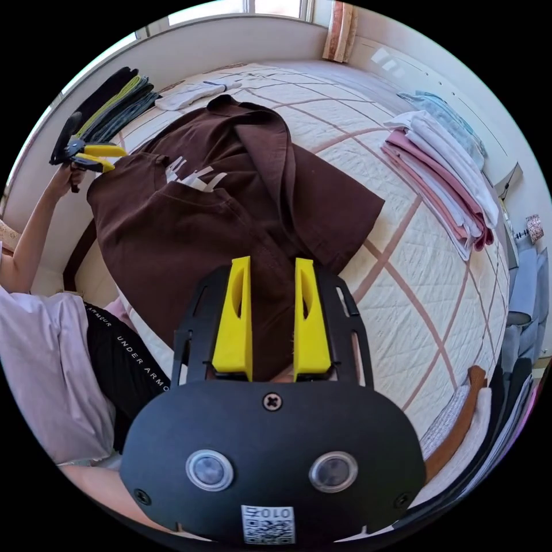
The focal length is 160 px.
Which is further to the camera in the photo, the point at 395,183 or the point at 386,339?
the point at 395,183

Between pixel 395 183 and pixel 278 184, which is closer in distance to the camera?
pixel 278 184

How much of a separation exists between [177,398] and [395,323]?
0.741ft

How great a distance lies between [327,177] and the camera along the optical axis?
0.611 feet

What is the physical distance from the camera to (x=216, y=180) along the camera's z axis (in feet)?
0.58

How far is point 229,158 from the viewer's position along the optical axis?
189 mm

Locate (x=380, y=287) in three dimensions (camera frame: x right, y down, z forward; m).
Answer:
(0.129, 0.007, 0.175)

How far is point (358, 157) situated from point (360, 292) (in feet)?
0.80

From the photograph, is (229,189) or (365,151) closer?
(229,189)

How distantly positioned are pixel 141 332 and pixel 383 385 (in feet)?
1.06

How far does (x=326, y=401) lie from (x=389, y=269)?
19.6 centimetres

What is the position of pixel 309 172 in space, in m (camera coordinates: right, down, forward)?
(0.044, -0.148, 0.185)

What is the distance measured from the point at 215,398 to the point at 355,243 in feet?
0.62

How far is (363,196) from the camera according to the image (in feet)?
0.59

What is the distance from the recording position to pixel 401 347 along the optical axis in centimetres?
16.2

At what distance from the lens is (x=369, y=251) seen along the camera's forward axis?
0.18 meters

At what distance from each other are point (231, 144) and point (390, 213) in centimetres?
26.9

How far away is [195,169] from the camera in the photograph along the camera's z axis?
0.19m

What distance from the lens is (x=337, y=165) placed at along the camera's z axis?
208 millimetres

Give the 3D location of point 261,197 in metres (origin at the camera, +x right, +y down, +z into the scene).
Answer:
(-0.019, -0.105, 0.184)

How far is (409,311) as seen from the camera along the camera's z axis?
0.17 meters
